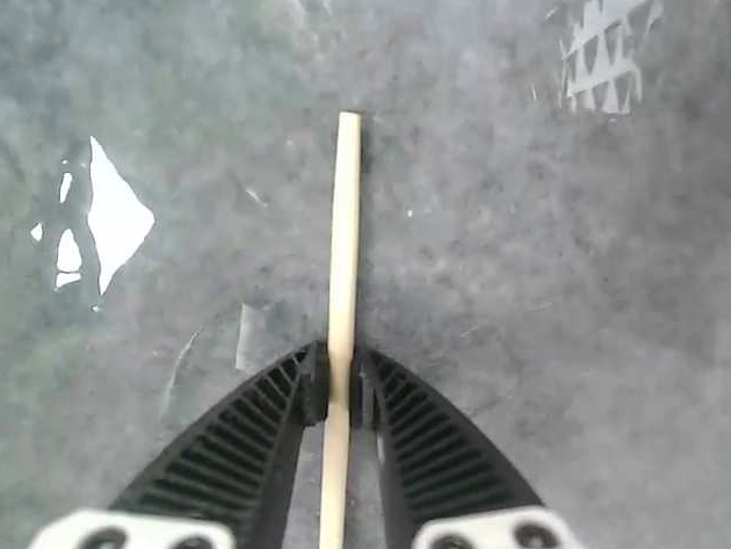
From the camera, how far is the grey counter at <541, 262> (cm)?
approx. 11.5 cm
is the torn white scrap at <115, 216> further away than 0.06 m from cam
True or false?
true
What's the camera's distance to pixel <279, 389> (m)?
approx. 0.105 m
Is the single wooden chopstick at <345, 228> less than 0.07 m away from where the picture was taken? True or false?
false
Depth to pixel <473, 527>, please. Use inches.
approx. 2.9 in
